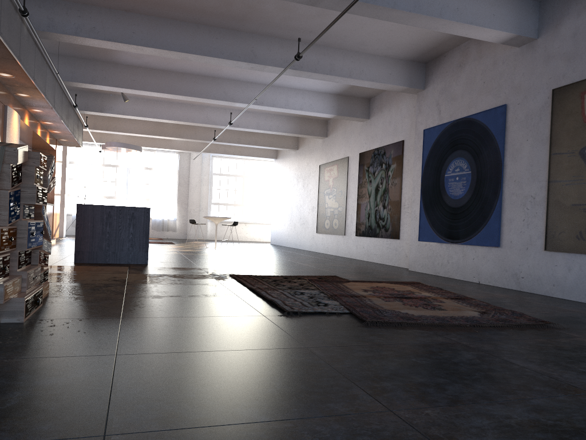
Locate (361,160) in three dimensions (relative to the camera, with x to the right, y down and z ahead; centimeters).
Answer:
(118, -178, 1280)

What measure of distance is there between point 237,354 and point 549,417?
162cm

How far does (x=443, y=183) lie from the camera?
352 inches

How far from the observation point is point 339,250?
13918 mm

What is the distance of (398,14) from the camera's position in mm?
6369

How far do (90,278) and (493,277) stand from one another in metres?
5.60

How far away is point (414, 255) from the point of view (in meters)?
9.78

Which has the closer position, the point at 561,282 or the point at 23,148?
the point at 23,148

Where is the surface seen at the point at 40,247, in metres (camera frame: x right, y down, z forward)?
(-2.44, 0.14, 4.53)

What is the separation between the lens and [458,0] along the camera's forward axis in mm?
6514

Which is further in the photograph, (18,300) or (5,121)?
(5,121)

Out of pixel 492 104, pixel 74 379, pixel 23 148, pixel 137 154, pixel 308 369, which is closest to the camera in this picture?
pixel 74 379

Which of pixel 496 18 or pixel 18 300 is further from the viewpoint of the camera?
pixel 496 18

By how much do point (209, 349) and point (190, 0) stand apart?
6098 millimetres

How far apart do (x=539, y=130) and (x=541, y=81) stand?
0.67 m

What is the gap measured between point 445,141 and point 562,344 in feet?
19.2

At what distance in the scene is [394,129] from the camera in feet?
36.8

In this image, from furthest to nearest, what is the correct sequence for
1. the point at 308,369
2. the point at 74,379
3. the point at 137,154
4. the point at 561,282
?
the point at 137,154
the point at 561,282
the point at 308,369
the point at 74,379

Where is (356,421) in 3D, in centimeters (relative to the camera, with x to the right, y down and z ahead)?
(16, 74, 197)

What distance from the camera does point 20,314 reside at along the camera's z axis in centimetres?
350

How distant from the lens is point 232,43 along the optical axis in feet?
27.7

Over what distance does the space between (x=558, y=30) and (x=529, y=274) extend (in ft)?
10.6

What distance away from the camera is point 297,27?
26.9ft
